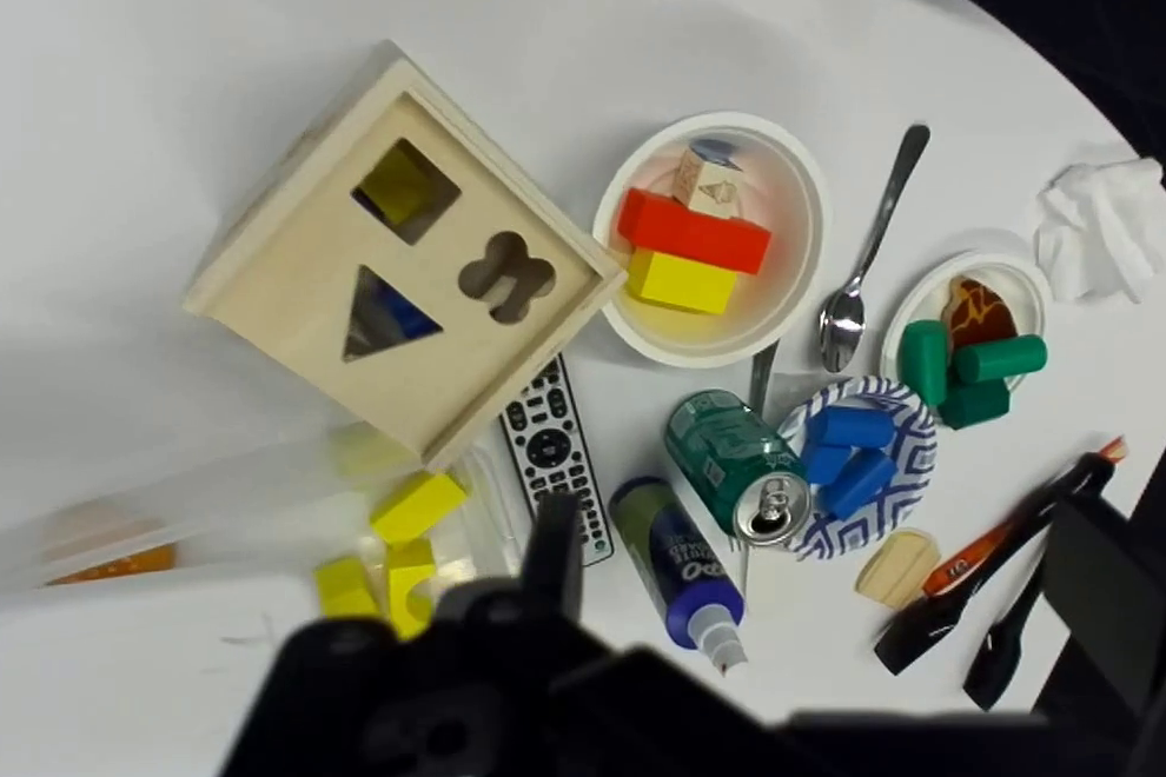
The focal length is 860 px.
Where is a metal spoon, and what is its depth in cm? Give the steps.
Position in the image: (842, 321)
Endpoints: (825, 369), (906, 131)
Size in pixels = √((906 − 825)² + (369 − 131)²) = 251 px
Actual size ≈ 17.0 cm
Depth = focal length × actual size / size in pixels = 860 × 17.0 / 251 = 58.2 cm
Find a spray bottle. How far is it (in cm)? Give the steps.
Position in the image: (673, 566)
Endpoints: (649, 590), (717, 557)
Size in pixels = √((717 − 649)² + (590 − 557)²) = 76 px
Actual size ≈ 4.7 cm
Depth = focal length × actual size / size in pixels = 860 × 4.7 / 76 = 53.2 cm
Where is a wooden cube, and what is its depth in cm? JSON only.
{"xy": [418, 271], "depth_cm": 38.4}
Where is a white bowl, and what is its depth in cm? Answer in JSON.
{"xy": [795, 224], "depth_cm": 53.6}
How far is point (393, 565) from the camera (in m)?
0.558
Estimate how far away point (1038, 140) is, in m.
0.618
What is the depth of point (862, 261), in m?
0.615
